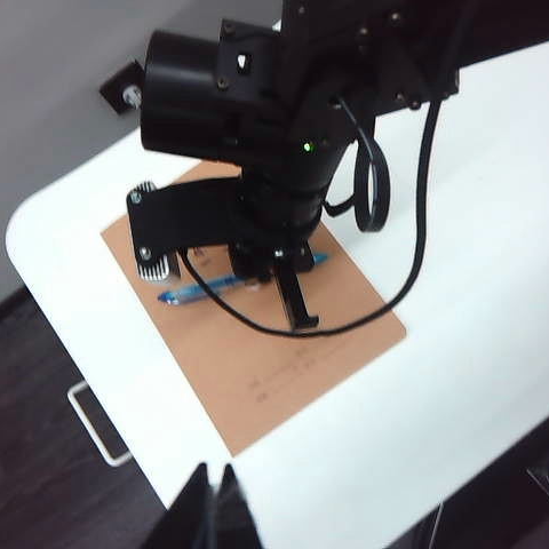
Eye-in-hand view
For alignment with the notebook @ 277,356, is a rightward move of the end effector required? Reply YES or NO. YES
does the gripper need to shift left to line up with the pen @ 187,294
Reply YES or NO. YES
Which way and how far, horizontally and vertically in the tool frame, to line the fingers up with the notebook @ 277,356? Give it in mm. right: 18, down: 200
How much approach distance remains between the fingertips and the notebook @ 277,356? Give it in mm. 295
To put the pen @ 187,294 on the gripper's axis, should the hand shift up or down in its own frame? down
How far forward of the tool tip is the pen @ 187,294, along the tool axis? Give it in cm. 34
